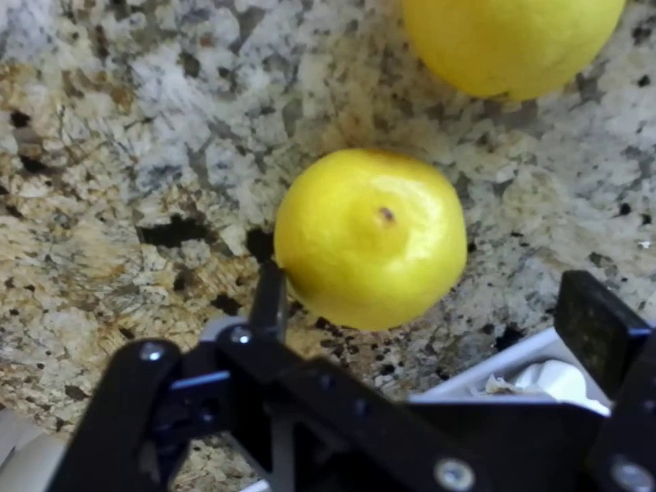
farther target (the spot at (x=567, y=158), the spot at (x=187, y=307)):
the spot at (x=187, y=307)
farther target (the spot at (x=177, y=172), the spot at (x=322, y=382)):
the spot at (x=177, y=172)
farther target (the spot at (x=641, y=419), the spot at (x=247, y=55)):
the spot at (x=247, y=55)
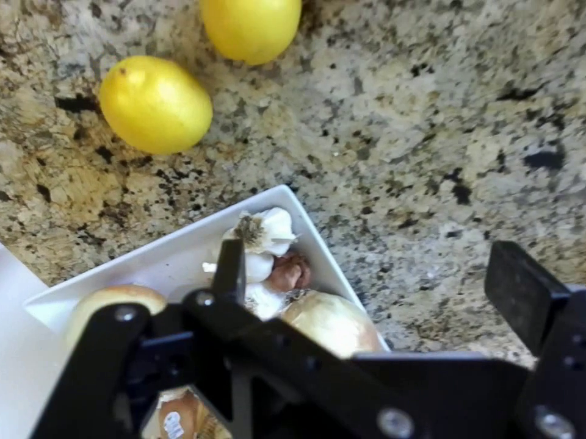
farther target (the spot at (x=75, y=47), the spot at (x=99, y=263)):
the spot at (x=99, y=263)
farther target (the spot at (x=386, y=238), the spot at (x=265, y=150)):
the spot at (x=386, y=238)
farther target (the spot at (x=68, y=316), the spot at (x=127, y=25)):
the spot at (x=68, y=316)
